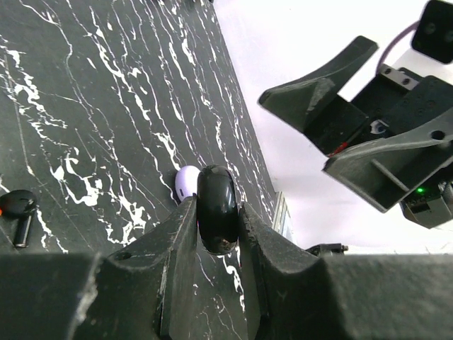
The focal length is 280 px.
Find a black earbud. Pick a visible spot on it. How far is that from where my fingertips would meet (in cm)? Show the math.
Where the fingertips would meet: at (217, 207), depth ≈ 14.9 cm
Black earbud: at (18, 203), depth ≈ 15.4 cm
Ahead = object depth - fingertip depth = 15.4 - 14.9 = 0.5 cm
Right of the fingertips ≈ -11.2 cm
Down from the fingertips ≈ -0.1 cm
Total distance = √(ahead² + right² + down²) = √(0.5² + (-11.2)² + (-0.1)²) = 11.2 cm
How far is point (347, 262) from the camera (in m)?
0.034
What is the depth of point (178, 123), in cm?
35.7
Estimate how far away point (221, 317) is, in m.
0.350
